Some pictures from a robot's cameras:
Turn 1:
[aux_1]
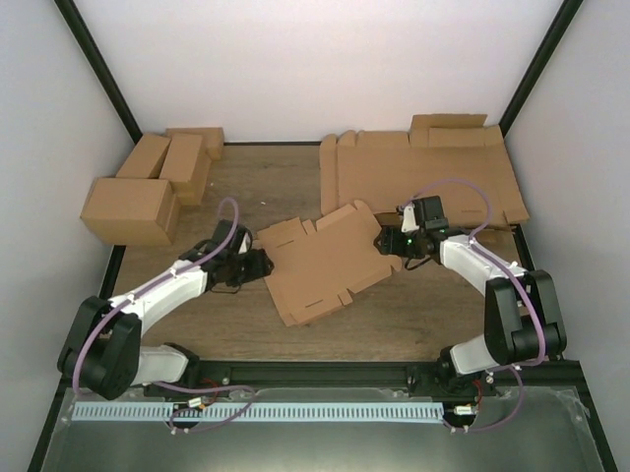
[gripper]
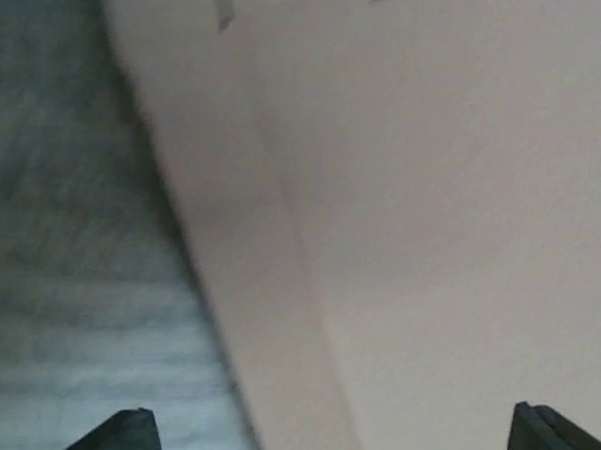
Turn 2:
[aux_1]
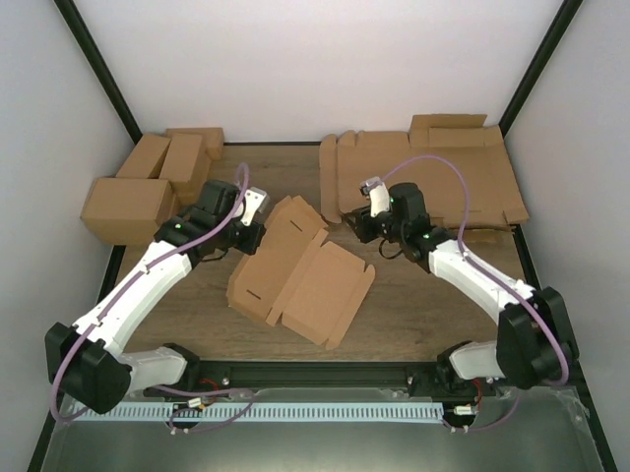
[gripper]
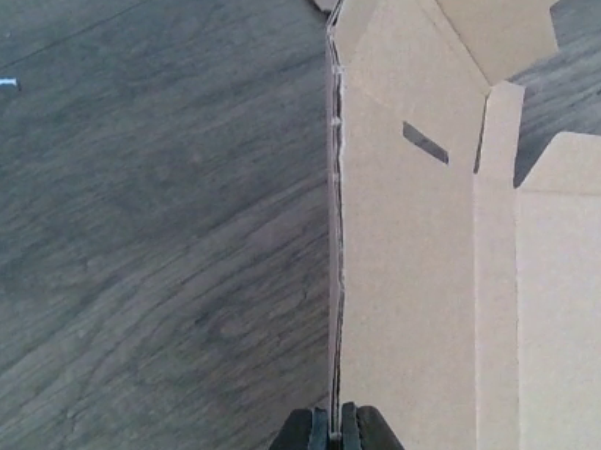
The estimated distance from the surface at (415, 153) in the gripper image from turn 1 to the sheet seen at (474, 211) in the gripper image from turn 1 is 2.7cm.
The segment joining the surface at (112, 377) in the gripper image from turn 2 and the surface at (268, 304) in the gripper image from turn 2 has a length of 8.2cm.
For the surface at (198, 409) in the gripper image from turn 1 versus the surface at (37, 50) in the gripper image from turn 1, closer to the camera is the surface at (37, 50) in the gripper image from turn 1.
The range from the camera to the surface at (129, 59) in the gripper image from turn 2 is 32.4cm.
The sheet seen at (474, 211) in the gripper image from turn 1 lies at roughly 16.8cm from the camera.
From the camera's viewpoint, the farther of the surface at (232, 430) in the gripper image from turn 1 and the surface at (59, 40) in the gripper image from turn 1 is the surface at (232, 430) in the gripper image from turn 1.
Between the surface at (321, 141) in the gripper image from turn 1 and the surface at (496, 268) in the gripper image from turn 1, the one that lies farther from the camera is the surface at (496, 268) in the gripper image from turn 1.
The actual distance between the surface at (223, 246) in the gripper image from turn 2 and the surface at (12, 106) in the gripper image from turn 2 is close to 13.6cm.
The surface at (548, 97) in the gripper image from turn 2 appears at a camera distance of 34.1cm.
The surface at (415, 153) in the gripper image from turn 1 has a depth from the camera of 15.7cm.
